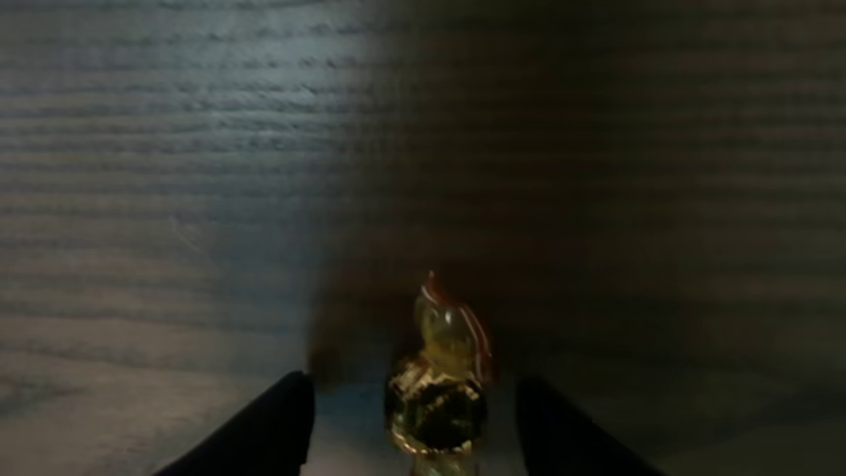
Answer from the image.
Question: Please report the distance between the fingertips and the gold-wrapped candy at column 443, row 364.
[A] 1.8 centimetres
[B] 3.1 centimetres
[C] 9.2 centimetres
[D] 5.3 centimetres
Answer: [A] 1.8 centimetres

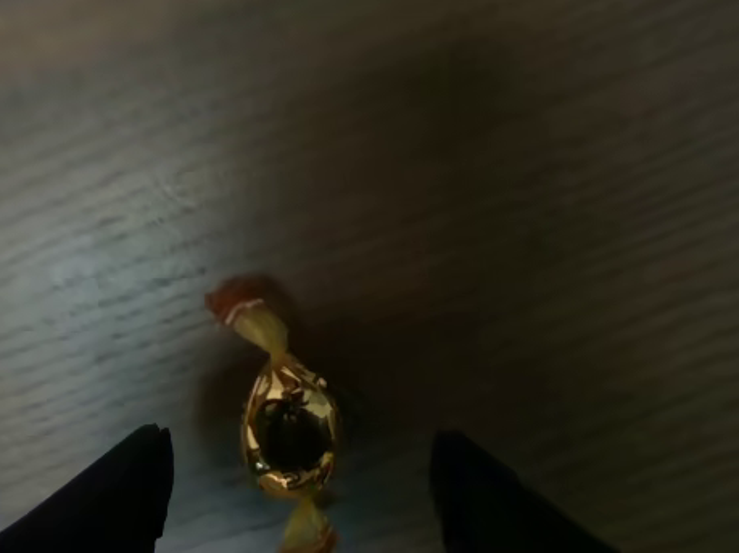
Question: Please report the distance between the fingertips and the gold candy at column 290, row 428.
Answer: 0.4 centimetres

